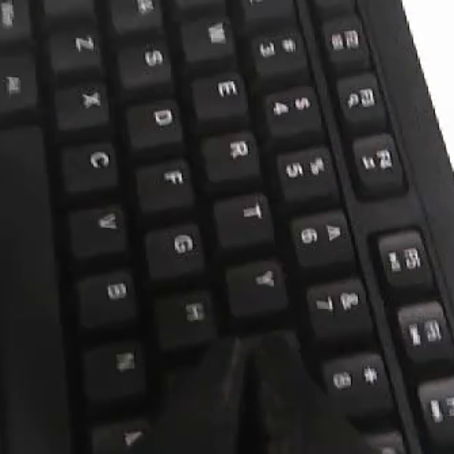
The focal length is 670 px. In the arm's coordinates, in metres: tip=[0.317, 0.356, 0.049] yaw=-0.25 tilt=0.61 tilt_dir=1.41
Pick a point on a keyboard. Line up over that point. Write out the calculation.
Keyboard: at (184, 151)
Where the gripper would land: (252, 416)
Error right in the image ~ -0.020 m
Error up in the image ~ 0.070 m
Image right, in the arm's axes = (cos(yaw), sin(yaw)) = (cos(-0.25), sin(-0.25)) = (0.969, -0.247)
Image up, in the arm's axes = (-sin(yaw), cos(yaw)) = (0.247, 0.969)
Move = error right * image right + error up * image up = -0.020 * (0.969, -0.247) + 0.070 * (0.247, 0.969) = (-0.002, 0.073) m
Target = tip + move = (0.317, 0.356) + (-0.002, 0.073) = (0.315, 0.429) m
Length of the move = sqrt((-0.002)**2 + 0.073**2) = 0.073 m
Lined up to begin with (within 0.02 m)? 0.073 >= 0.02, so no
